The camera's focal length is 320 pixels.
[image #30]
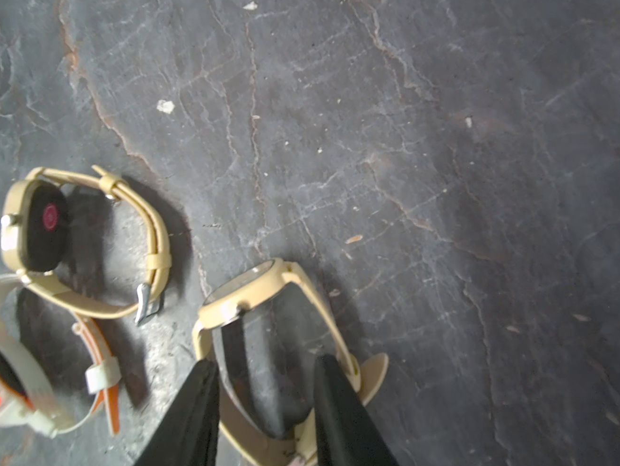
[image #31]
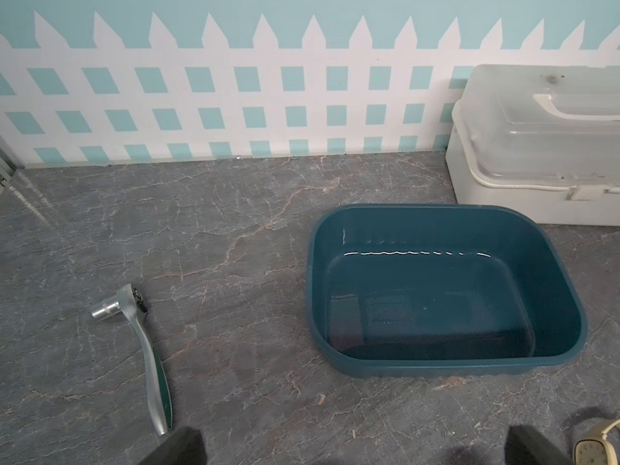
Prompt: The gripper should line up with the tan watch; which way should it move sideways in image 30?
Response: Left.

